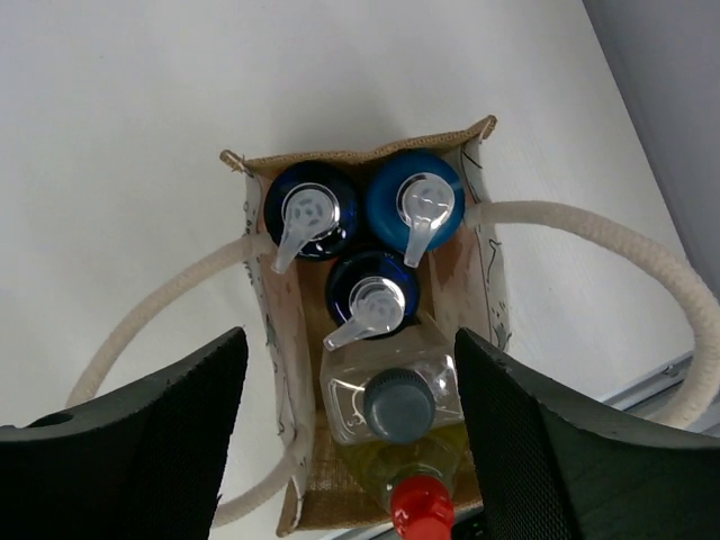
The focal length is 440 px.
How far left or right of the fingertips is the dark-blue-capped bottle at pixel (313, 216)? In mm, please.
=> Maybe 17 mm to the left.
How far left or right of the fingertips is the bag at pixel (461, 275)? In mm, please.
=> Maybe 69 mm to the right.
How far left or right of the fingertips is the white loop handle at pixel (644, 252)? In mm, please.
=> Maybe 100 mm to the right.
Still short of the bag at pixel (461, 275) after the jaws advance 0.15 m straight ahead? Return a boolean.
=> False
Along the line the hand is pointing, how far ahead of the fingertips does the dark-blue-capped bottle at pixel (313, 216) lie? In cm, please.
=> Still 6.7 cm.
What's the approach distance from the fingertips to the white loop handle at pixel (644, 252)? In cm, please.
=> 2.0 cm more.
